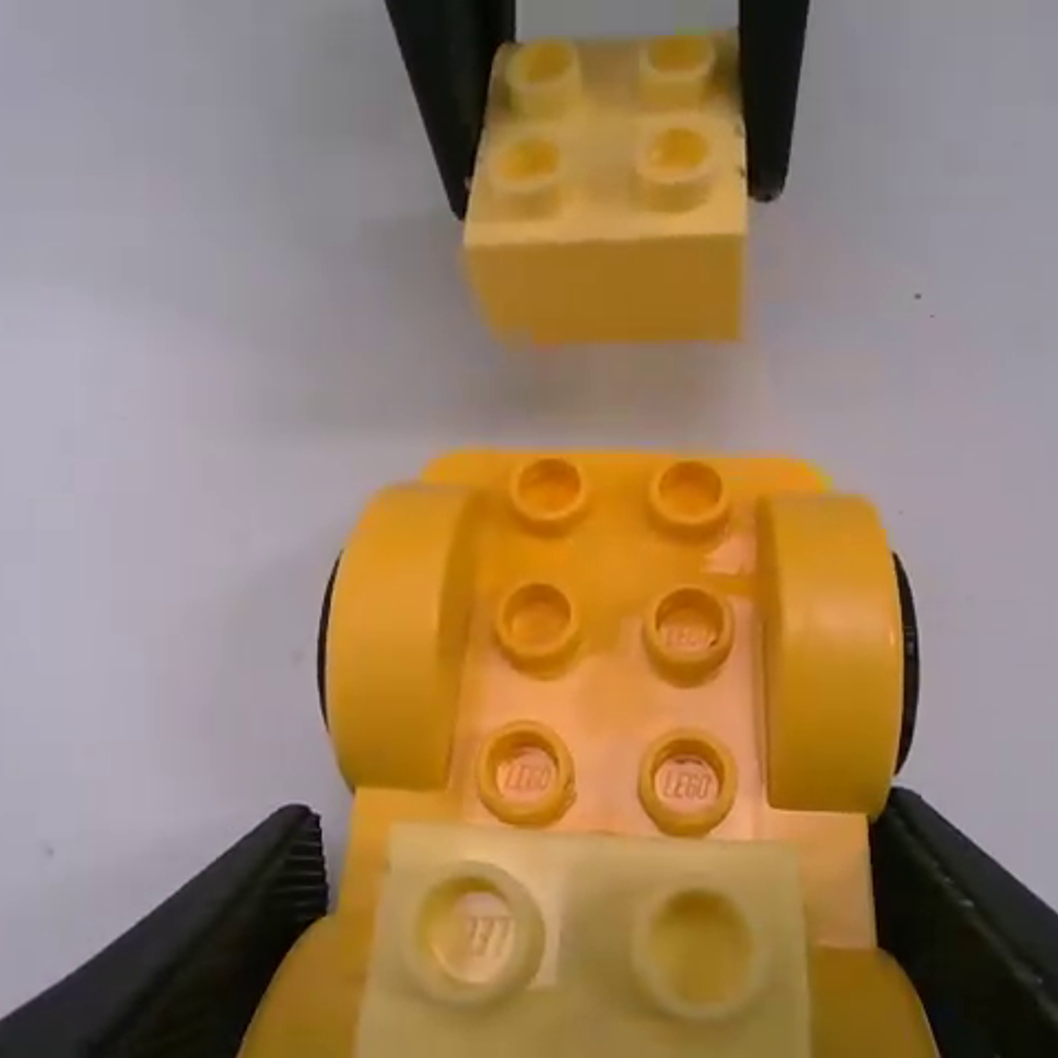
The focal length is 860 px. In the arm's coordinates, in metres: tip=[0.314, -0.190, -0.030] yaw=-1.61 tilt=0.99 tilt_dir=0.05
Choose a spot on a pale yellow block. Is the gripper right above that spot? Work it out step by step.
Pale yellow block: pixel (580, 970)
Going straight down, the gripper lands at: (592, 849)
Error right in the picture ≈ 0.003 m
Error up in the picture ≈ -0.014 m
Picture right, in the arm's axes = (cos(yaw), sin(yaw)) = (cos(-1.61), sin(-1.61)) = (-0.039, -0.999)
Picture up, in the arm's axes = (-sin(yaw), cos(yaw)) = (0.999, -0.039)
Move = error right × picture right + error up × picture up = 0.003 × (-0.039, -0.999) + (-0.014) × (0.999, -0.039) = (-0.014, -0.002) m
Goal = tip + move = (0.314, -0.190) + (-0.014, -0.002) = (0.300, -0.192) m
Distance to move = √((-0.014)² + (-0.002)²) = 0.014 m
Lined up (within 0.02 m)? 0.014 < 0.02, so yes
